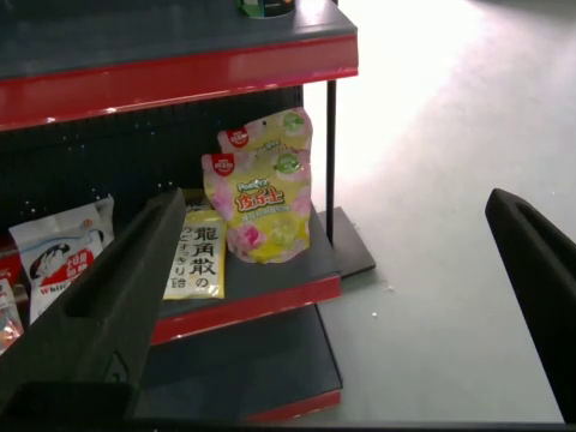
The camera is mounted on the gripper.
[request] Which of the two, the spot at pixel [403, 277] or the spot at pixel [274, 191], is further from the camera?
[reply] the spot at pixel [403, 277]
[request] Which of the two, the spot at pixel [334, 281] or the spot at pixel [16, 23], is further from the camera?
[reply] the spot at pixel [334, 281]
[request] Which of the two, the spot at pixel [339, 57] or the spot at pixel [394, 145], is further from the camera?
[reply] the spot at pixel [394, 145]
